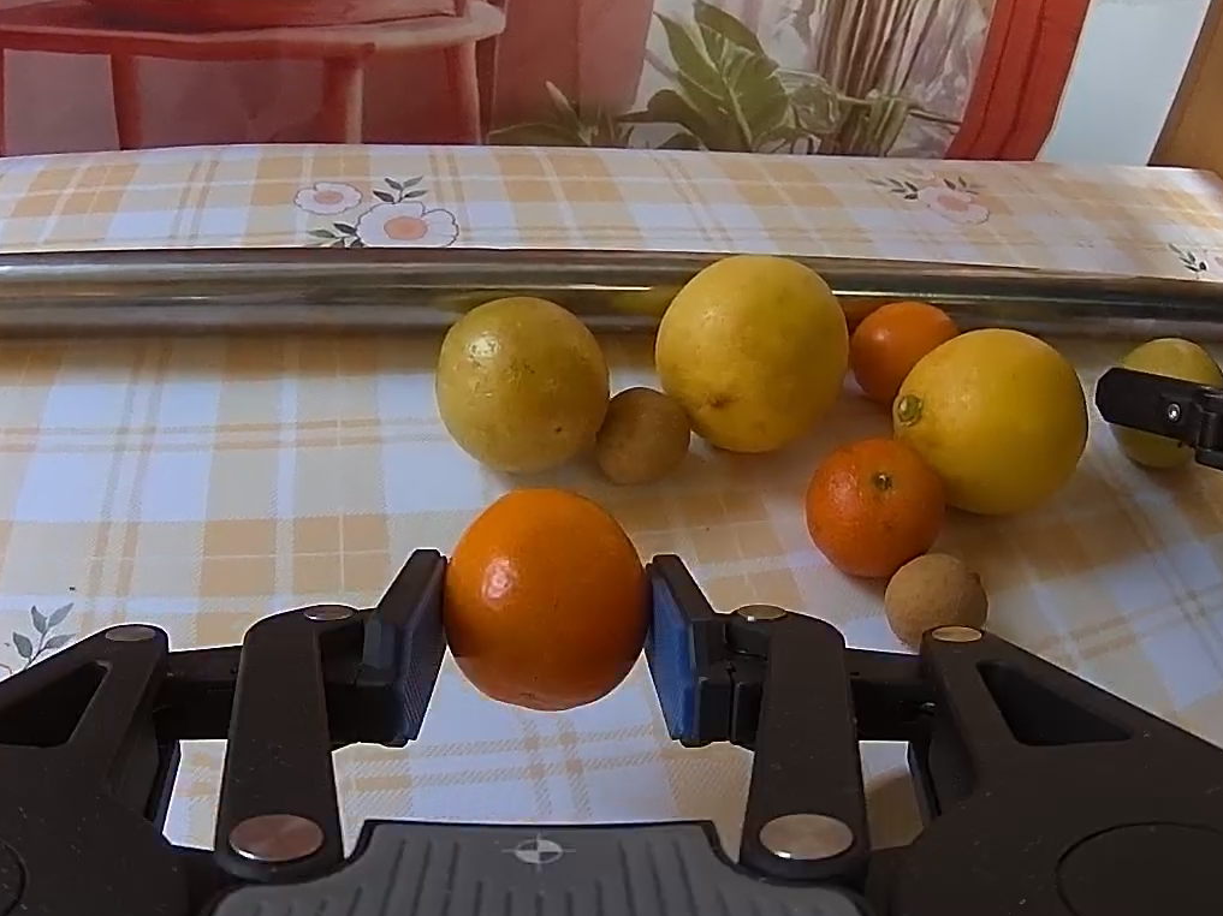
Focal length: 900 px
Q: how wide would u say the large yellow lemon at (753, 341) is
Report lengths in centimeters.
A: 5.4cm
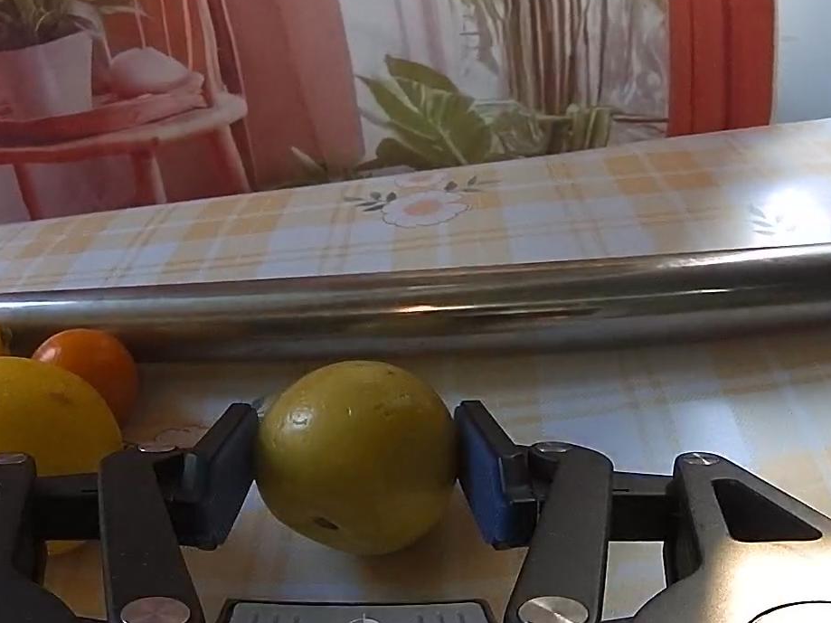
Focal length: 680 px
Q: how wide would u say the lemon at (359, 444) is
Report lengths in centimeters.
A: 3.9cm
